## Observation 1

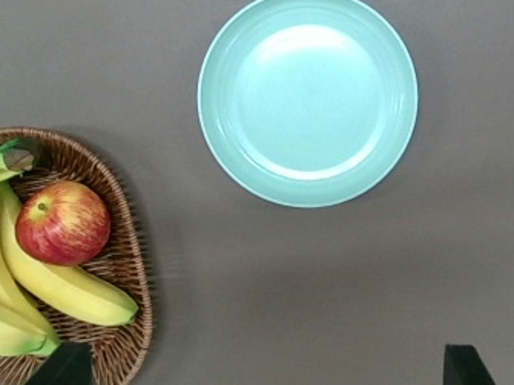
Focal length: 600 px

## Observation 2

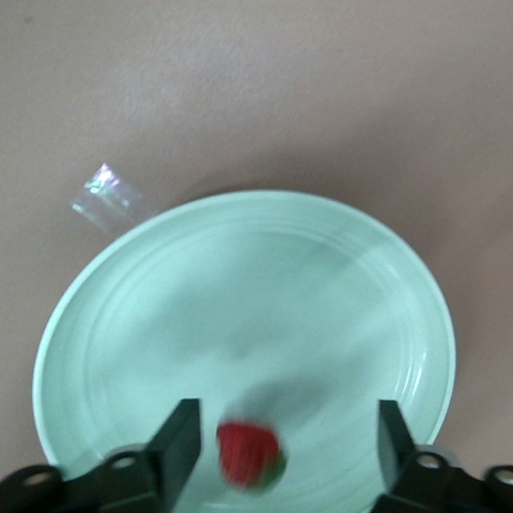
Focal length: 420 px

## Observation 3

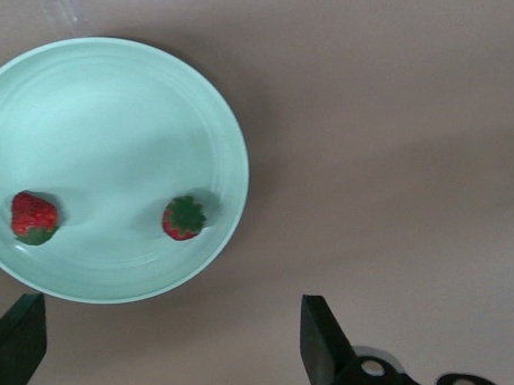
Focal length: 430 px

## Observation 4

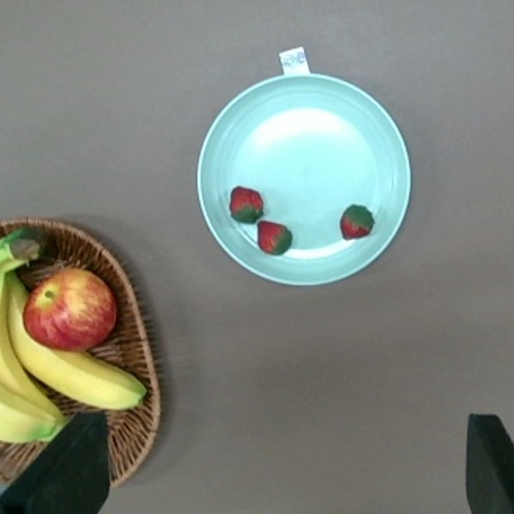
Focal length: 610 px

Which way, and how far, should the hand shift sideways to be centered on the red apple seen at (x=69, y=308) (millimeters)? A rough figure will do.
214 mm left.
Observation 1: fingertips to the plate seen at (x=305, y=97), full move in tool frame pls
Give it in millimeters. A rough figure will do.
9 mm right, 60 mm up and 394 mm forward.
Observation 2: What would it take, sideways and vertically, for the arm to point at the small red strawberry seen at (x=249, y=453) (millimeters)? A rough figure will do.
20 mm left and 28 mm down.
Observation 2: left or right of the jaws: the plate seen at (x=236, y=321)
Left.
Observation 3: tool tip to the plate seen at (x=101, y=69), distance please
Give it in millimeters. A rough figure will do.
Approx. 173 mm.
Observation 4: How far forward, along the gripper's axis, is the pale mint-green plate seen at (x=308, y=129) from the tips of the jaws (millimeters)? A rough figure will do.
Approx. 424 mm.
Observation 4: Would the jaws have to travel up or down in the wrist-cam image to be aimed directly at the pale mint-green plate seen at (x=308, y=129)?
Up.
